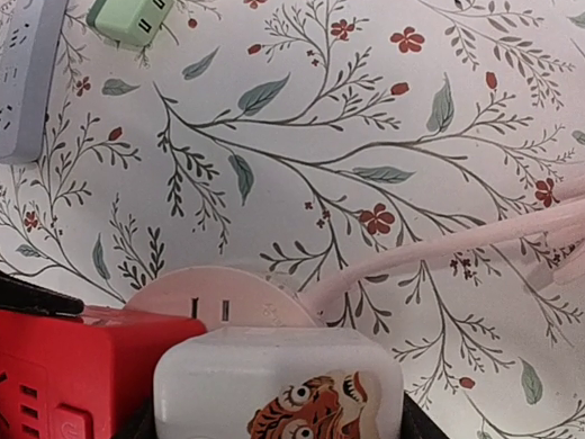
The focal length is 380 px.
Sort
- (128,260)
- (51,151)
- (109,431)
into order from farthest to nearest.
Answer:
(51,151), (128,260), (109,431)

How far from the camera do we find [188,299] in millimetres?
143

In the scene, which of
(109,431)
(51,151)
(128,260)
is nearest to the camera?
(109,431)

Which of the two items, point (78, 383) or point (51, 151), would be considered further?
point (51, 151)

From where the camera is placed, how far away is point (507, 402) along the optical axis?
0.157 meters

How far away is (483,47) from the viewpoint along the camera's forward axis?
171 millimetres

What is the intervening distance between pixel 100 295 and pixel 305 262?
0.129 meters

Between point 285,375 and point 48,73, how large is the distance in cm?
28.0

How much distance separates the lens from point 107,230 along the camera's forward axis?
21.4 centimetres

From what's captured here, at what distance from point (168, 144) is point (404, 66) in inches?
5.36

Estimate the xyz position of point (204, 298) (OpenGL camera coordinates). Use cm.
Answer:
(-3.4, -3.0, -14.3)

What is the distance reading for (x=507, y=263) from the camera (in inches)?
6.42

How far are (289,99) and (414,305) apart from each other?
120mm

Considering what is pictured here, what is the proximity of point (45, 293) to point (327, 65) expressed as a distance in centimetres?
16.7

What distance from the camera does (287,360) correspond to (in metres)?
0.076

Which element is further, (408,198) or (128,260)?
(128,260)

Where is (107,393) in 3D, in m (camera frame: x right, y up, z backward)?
(-0.045, -0.043, -0.079)

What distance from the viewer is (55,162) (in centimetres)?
23.0

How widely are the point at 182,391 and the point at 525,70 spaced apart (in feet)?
0.678

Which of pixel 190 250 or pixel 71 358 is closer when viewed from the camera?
pixel 71 358

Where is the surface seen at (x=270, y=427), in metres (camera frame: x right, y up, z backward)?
(-0.004, -0.044, -0.073)

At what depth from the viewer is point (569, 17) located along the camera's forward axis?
0.523 feet

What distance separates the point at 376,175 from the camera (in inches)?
7.12
